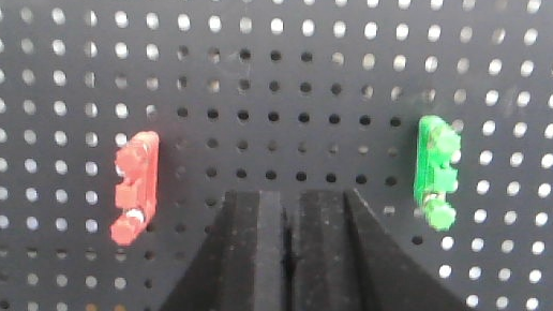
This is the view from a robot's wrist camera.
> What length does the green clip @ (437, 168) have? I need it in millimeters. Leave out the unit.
56
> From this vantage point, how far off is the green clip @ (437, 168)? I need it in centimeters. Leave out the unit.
25.7
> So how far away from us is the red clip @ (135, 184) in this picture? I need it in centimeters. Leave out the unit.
25.6
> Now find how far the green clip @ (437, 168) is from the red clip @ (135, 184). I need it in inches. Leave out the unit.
5.7
